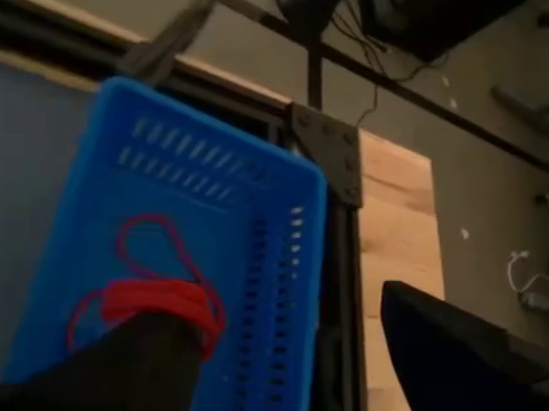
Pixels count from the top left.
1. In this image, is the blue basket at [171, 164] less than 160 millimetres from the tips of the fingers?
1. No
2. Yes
2
